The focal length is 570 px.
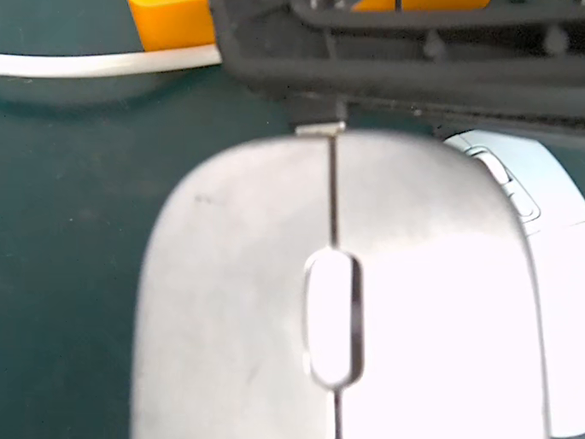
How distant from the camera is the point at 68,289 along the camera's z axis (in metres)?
0.217

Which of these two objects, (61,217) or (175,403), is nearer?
(175,403)

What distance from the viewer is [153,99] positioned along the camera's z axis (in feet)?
0.805

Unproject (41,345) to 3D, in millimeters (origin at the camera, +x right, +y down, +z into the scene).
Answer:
(-88, 43, 209)

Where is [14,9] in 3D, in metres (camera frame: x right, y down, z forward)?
(-0.116, -0.081, 0.261)

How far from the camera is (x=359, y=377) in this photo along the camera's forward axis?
2.88 inches

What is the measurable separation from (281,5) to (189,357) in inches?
2.07

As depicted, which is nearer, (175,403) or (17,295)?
(175,403)

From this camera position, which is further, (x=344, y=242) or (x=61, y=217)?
(x=61, y=217)

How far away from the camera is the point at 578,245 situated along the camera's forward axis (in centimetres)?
18.5

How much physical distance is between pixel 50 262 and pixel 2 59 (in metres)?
0.077

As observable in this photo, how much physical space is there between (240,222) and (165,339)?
1.8 centimetres

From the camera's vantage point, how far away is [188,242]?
0.264 feet

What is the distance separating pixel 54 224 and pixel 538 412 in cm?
19.7

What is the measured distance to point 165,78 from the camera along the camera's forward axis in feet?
0.817

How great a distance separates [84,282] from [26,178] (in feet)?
0.154

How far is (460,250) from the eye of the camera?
0.254 feet

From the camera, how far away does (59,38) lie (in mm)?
256

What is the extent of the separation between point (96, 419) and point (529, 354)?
16.6 cm

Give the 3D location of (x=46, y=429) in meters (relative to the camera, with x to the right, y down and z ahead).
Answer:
(-0.083, 0.068, 0.199)

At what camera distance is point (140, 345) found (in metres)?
0.079
